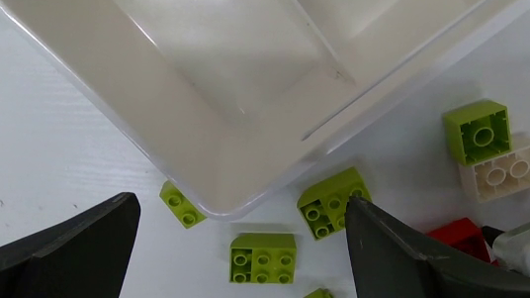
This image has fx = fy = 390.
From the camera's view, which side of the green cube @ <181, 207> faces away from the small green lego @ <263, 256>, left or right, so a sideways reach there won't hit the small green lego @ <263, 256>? Left
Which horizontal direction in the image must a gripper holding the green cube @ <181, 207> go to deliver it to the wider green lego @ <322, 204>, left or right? Right
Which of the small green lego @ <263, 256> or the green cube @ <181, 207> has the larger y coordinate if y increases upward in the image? The green cube
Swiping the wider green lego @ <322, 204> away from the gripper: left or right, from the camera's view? Right
